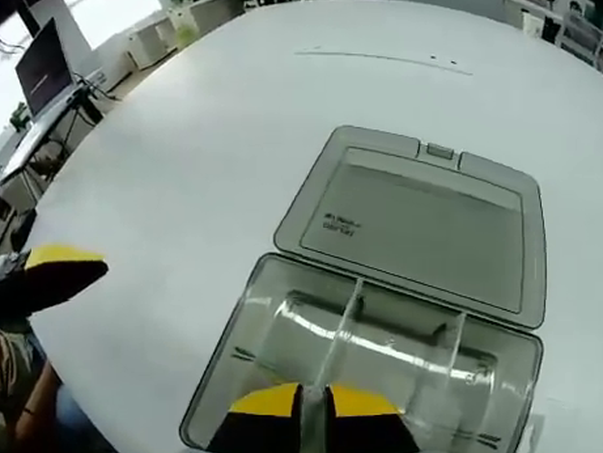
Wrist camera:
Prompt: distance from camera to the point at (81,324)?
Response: 208 mm.

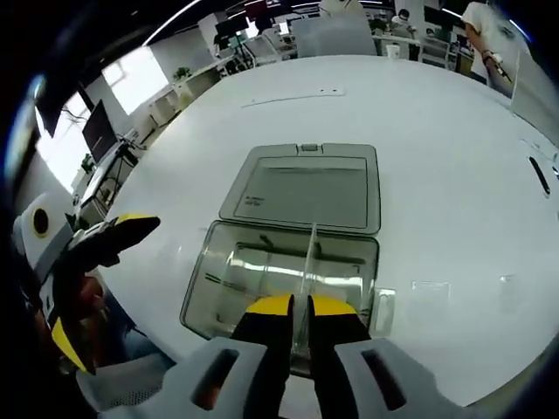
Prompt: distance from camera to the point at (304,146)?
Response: 224 mm.

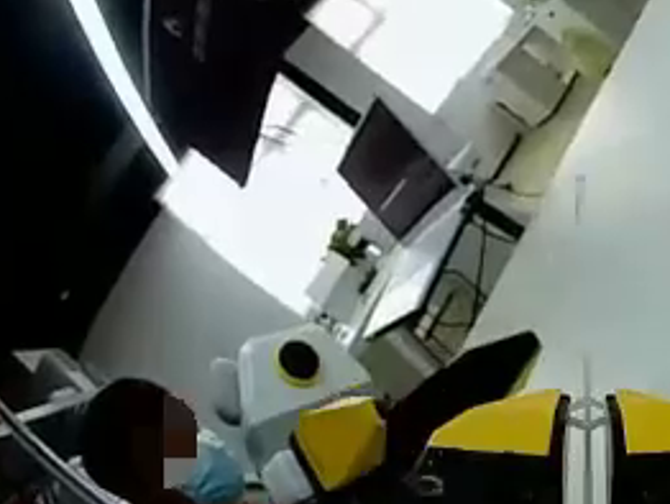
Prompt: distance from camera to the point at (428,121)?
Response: 4884 mm.

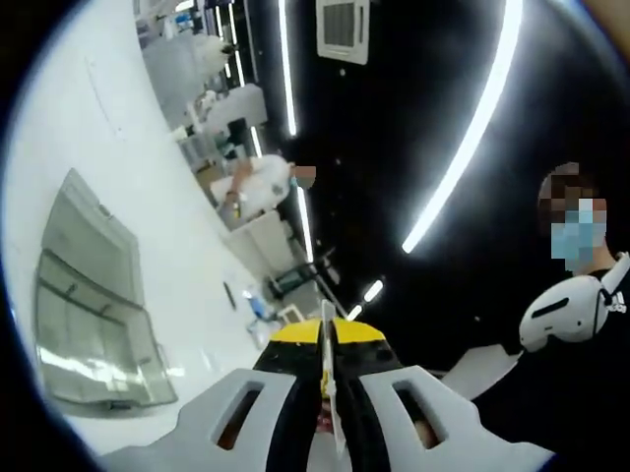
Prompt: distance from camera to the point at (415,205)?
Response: 2707 mm.

